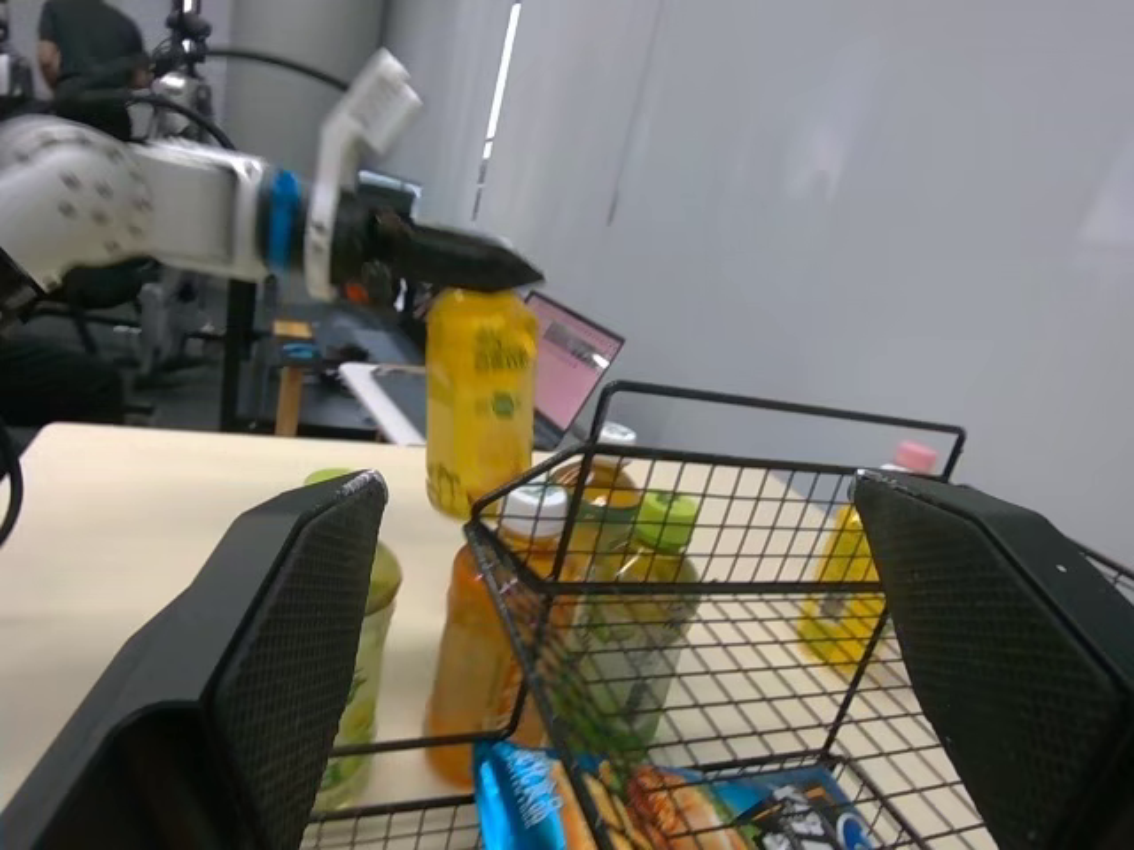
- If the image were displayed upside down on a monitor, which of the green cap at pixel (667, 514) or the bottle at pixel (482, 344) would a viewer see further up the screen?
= the green cap
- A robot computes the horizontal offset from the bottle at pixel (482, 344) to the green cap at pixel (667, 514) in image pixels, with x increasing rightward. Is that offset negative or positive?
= positive
